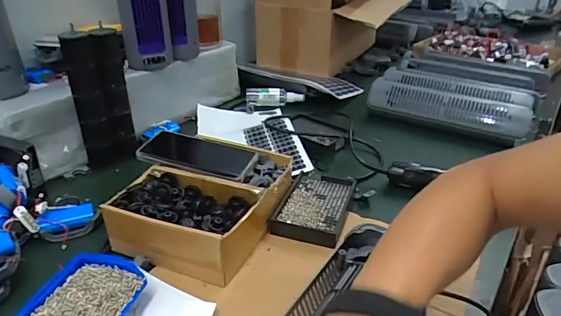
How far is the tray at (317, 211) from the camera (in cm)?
60.2
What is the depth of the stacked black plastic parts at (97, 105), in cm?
67.1
